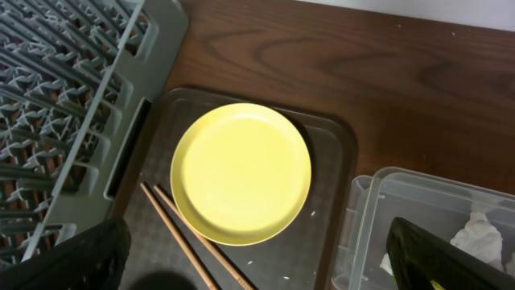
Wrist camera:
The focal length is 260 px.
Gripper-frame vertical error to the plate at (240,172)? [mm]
Down: 112 mm
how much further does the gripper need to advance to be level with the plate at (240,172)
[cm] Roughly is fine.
23 cm
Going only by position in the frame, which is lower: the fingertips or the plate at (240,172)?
The fingertips
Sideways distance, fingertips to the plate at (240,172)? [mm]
Left: 22 mm
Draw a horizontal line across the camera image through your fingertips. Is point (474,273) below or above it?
Below
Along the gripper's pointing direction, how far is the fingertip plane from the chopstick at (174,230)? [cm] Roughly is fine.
19 cm
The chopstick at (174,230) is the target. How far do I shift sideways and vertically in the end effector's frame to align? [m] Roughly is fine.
Left: 0.11 m, down: 0.18 m
